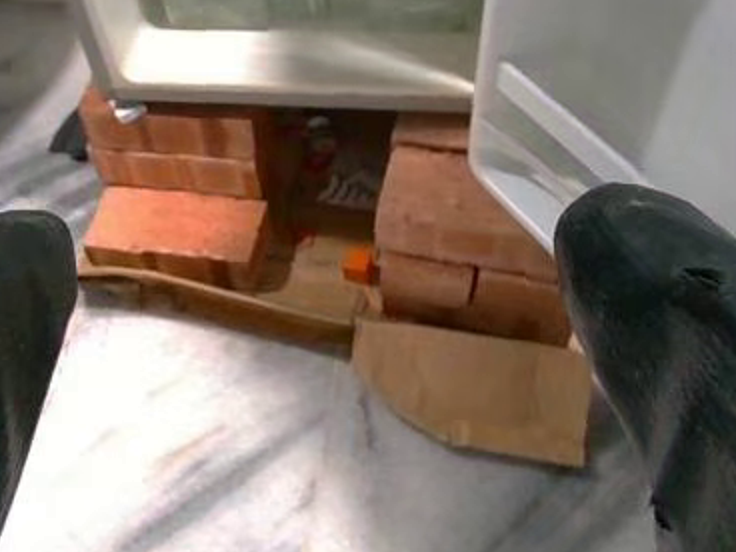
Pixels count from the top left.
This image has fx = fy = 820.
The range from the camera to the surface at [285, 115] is 961 mm.
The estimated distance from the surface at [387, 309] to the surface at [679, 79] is 444 mm.
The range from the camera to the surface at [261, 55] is 845 mm.
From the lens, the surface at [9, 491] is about 80 mm away.
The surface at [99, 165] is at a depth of 961 mm.
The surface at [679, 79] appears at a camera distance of 547 mm.
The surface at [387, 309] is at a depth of 916 mm.
